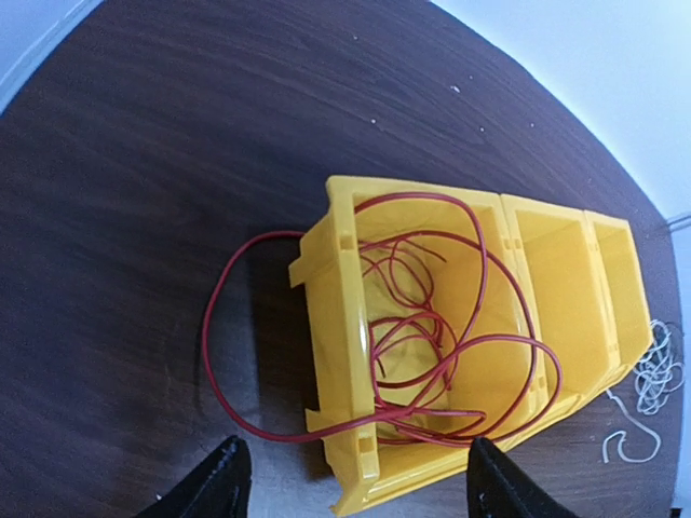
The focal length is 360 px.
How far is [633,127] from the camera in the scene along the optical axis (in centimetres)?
51.8

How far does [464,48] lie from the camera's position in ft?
1.339

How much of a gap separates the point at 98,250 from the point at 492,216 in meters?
0.241

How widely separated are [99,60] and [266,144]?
0.156m

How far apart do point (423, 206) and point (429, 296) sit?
85 millimetres

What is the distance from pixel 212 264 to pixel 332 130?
5.62 inches

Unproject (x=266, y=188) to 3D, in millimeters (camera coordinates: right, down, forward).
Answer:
(-60, -55, 236)

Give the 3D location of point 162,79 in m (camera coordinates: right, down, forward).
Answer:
(-0.144, -0.142, 0.220)

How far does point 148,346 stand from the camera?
0.180 m

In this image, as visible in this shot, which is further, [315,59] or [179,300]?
[315,59]

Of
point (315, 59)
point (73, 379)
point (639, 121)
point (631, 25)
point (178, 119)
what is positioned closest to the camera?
point (73, 379)

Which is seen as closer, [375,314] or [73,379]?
[73,379]

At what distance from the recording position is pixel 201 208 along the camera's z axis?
21.3cm

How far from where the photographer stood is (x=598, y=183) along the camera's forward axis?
1.592 ft

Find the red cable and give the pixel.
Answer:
(206, 345)

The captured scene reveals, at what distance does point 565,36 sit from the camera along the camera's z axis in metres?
0.417

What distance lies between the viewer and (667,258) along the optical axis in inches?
23.91

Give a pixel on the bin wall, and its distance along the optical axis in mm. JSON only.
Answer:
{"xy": [340, 325], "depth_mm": 157}

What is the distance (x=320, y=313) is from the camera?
200 millimetres
